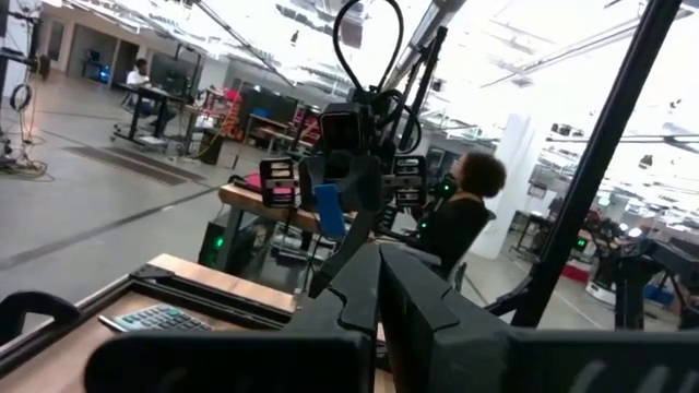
Input: The point at (x=106, y=227) and the point at (x=607, y=142): which is further from the camera? Answer in a sentence.
Output: The point at (x=106, y=227) is the more distant one.
Input: In this picture, how far from the camera is the point at (x=547, y=107)? (in meters) Tell me briefly.
Output: Roughly 4.59 m from the viewpoint.
Input: I want to know how far the point at (x=256, y=88) is from the camera. (in meters) Tell me briefly.
Output: Around 5.10 m.
Input: Kindly provide the distance between the point at (x=607, y=142) and the point at (x=182, y=288). (in meters) Answer in a sentence.
Output: I get 0.82 m.
Input: Compute the depth of the point at (x=182, y=288) in camera coordinates. (in meters) Tell me briefly.
Output: Estimated at 0.69 m.
Input: Which lies at the greater depth: the point at (x=95, y=179) or the point at (x=42, y=300)? Answer in a sentence.
Output: The point at (x=95, y=179) lies farther out.
Input: The point at (x=547, y=107) to the point at (x=256, y=88), how far? (in meters) Tell me briefly.
Output: Best guess: 4.00 m.
